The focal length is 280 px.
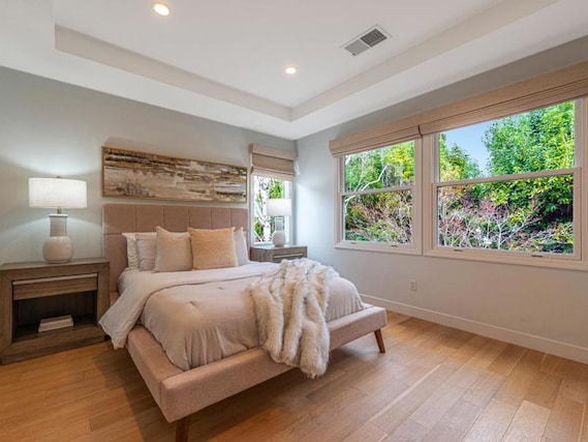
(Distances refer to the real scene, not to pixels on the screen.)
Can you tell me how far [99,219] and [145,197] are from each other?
512 millimetres

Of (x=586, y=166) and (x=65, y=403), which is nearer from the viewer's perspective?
(x=65, y=403)

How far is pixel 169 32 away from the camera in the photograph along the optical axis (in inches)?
90.3

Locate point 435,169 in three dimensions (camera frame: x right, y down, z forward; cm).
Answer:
(155, -57, 312)

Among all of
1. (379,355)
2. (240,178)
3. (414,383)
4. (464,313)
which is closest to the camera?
(414,383)

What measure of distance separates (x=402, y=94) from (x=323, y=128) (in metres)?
1.31

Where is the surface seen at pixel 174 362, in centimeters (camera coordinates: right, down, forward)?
(-63, 74, 148)

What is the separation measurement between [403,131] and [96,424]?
360cm

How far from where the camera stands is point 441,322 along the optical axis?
3.01 metres

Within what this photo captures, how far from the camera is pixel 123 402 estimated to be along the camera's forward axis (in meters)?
1.73

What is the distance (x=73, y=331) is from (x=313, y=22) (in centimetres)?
328

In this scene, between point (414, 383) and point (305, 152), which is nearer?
point (414, 383)

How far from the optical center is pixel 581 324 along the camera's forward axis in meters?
2.23

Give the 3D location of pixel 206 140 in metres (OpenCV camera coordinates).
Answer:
(-1.17, -1.08, 3.76)

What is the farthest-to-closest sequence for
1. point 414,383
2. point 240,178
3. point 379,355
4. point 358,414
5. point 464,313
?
point 240,178, point 464,313, point 379,355, point 414,383, point 358,414

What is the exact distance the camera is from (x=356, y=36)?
2401 mm

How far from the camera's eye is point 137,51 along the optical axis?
2545 millimetres

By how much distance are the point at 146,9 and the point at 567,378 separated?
13.1 ft

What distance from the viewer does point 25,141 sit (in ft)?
8.64

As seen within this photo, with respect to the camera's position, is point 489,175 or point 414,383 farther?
point 489,175

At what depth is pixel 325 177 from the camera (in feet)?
14.0

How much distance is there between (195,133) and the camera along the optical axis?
12.0ft

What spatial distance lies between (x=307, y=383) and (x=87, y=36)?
323cm
